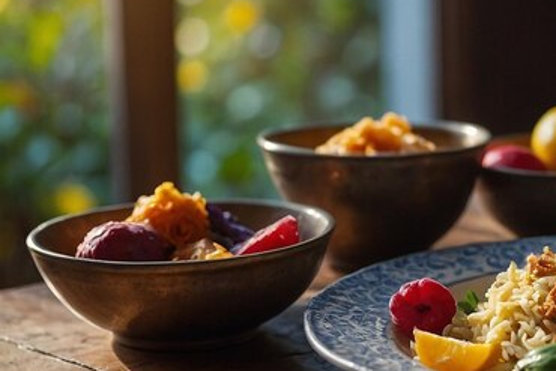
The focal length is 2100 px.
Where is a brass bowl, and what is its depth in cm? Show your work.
Position in the image: (182, 284)
Edge pixels: (50, 287), (314, 275)
Apparent size = √((314 - 50)² + (287 - 275)²) = 264 px
Physical size ≈ 12.5 cm
Depth = focal length × physical size / apparent size = 2100 × 12.5 / 264 = 99.4 cm
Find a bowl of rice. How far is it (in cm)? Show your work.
Position in the image: (377, 179)
Edge pixels: (269, 173), (474, 182)
Apparent size = √((474 - 269)² + (182 - 173)²) = 205 px
Physical size ≈ 11.3 cm
Depth = focal length × physical size / apparent size = 2100 × 11.3 / 205 = 115.8 cm
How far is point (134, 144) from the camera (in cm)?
158.0
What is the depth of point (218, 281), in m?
0.98
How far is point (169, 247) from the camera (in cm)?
103.1
